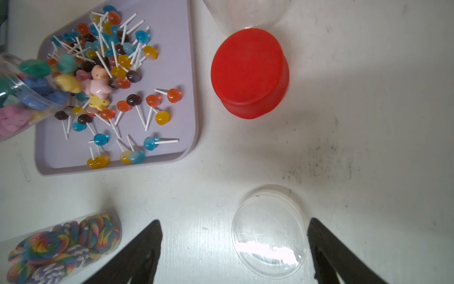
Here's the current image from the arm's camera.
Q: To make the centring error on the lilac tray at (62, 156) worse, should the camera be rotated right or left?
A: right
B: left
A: A
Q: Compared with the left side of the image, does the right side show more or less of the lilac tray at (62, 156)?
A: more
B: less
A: B
